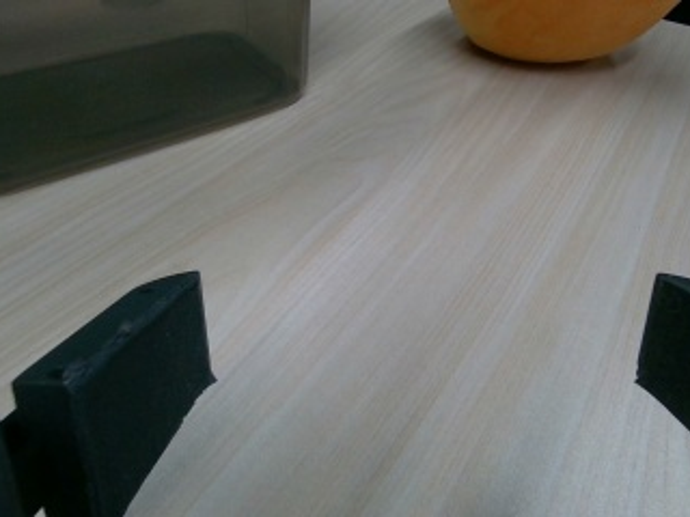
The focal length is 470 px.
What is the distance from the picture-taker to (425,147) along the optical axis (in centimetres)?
24.5

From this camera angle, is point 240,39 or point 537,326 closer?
point 537,326

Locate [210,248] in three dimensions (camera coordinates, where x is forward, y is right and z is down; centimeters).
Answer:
(19.7, -5.5, -0.4)

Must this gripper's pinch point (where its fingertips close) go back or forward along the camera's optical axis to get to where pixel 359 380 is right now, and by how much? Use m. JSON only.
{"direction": "forward", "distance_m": 0.042}

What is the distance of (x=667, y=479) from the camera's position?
5.11 inches

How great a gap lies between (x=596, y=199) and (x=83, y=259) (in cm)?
22.7

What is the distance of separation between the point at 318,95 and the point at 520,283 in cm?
17.0

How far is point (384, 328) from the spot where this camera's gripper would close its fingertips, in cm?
5.9

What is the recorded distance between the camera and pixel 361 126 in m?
0.259

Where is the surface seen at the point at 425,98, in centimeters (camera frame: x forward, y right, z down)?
(28.1, 5.0, -9.8)

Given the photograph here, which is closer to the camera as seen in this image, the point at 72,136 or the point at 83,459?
the point at 83,459

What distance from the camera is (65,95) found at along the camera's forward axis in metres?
0.214

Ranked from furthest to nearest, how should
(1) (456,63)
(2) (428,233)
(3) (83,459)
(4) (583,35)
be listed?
(1) (456,63), (4) (583,35), (2) (428,233), (3) (83,459)

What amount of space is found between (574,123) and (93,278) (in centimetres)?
25.6

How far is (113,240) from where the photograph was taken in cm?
20.1

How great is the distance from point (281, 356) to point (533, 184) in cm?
14.8

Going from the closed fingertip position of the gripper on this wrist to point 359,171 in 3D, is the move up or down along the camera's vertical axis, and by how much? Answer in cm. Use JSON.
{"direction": "up", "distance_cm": 5.1}

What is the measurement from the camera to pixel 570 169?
23.2cm

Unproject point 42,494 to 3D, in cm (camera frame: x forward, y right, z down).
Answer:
(6.3, -3.8, 3.0)

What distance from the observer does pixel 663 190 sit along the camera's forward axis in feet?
0.720

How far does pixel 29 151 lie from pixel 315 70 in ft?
0.549

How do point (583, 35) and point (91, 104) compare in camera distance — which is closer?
point (91, 104)

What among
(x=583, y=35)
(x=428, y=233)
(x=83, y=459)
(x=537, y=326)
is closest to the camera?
(x=83, y=459)

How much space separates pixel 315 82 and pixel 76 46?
12.9 centimetres

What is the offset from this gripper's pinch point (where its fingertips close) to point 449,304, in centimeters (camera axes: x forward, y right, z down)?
(6.2, 2.1, 1.0)

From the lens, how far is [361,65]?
0.308m

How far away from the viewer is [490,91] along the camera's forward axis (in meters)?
0.287
